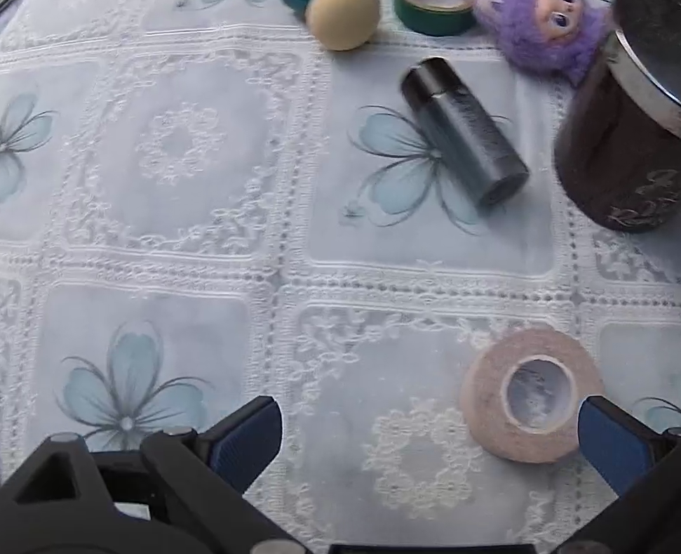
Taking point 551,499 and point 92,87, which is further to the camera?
point 92,87

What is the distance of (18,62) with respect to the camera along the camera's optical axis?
0.912 ft

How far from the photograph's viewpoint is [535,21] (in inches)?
8.52

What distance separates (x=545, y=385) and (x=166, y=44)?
263 mm

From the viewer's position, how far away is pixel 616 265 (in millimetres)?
208

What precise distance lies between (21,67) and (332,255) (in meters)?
0.251

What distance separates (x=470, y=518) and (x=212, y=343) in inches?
4.86

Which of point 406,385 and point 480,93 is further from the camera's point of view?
point 480,93

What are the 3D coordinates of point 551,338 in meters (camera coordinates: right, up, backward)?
(0.080, -0.023, -0.187)

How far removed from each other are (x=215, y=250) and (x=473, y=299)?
111 millimetres

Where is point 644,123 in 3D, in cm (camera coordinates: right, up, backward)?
(9.9, 5.2, -14.7)

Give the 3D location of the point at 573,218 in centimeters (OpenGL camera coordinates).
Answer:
(10.3, 2.6, -21.6)

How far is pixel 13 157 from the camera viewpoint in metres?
0.252

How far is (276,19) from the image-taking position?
266 millimetres

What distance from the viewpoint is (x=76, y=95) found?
0.261 metres

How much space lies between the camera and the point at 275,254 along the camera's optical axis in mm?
221

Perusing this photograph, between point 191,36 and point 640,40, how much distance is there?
231mm

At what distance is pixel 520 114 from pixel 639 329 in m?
0.117

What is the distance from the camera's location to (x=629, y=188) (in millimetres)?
181

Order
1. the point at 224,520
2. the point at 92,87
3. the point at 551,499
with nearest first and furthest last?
the point at 224,520 < the point at 551,499 < the point at 92,87

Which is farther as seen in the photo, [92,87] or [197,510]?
[92,87]

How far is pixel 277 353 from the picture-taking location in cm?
20.7

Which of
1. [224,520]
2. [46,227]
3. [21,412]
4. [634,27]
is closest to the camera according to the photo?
[224,520]
